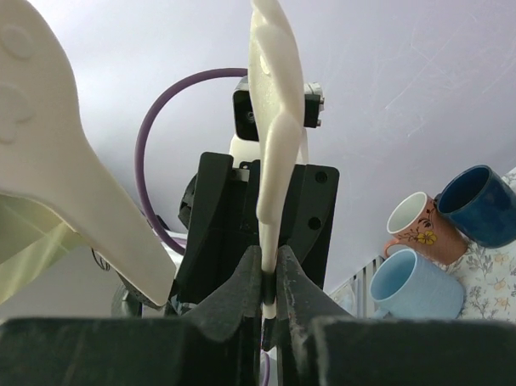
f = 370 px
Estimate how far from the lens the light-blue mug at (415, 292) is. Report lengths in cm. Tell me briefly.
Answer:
Close to 47.3 cm.
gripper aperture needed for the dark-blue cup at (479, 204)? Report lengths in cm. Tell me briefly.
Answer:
11.4 cm or so.
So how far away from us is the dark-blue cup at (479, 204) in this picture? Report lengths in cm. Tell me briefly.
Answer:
Close to 47.2 cm.
